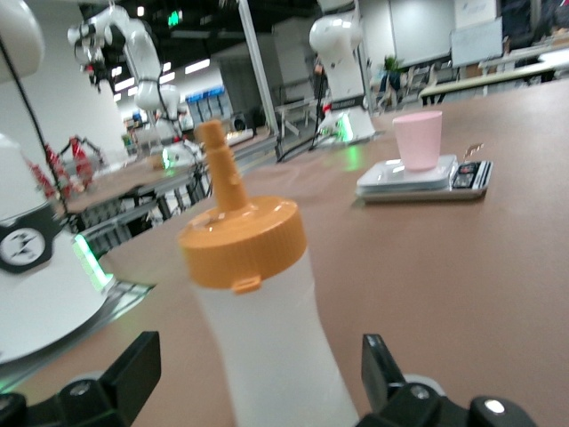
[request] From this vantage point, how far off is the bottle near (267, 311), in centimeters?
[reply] 13.3 centimeters.
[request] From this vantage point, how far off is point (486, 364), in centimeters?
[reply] 23.5 centimeters.
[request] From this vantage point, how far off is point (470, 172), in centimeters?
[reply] 54.6 centimeters.
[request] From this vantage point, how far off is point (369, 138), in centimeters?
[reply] 116.3 centimeters.
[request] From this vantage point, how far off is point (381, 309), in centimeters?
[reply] 31.6 centimeters.
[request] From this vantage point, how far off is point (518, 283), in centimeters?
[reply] 30.4 centimeters.
